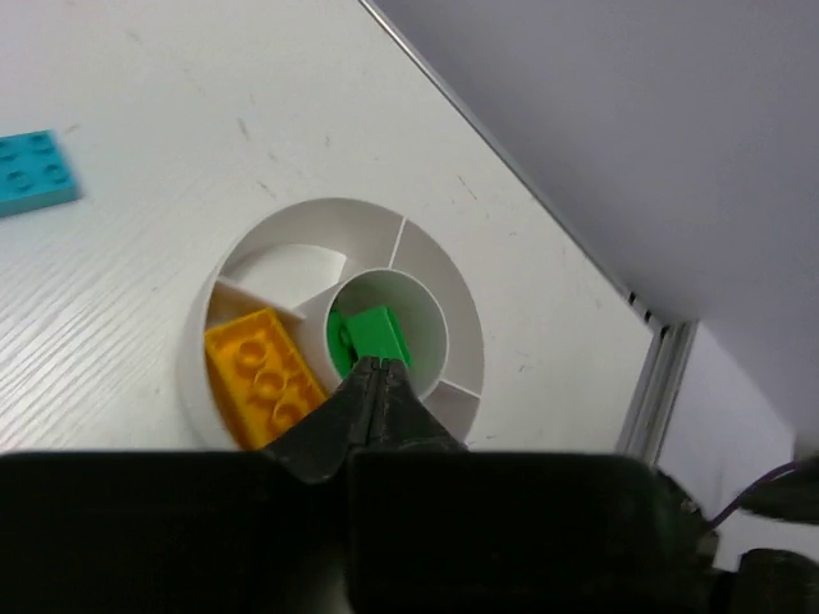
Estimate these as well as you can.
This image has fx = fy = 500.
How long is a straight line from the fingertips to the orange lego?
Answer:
Close to 3.0 in.
